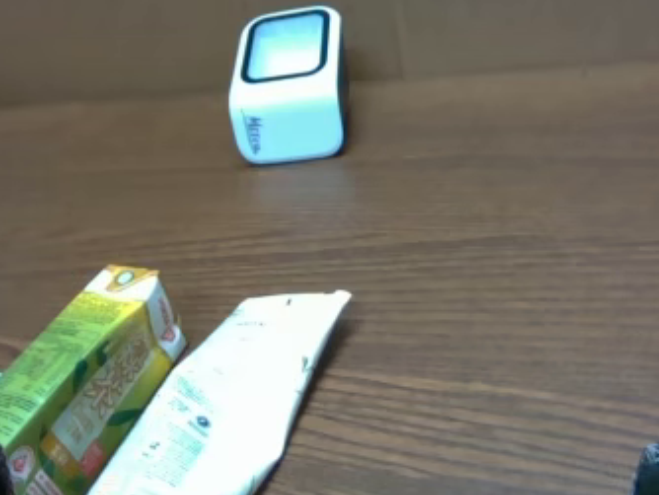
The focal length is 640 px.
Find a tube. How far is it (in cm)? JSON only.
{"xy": [198, 454], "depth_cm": 27.2}
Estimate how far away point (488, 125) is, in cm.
52.0
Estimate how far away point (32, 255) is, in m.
0.497
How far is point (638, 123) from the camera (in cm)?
47.6
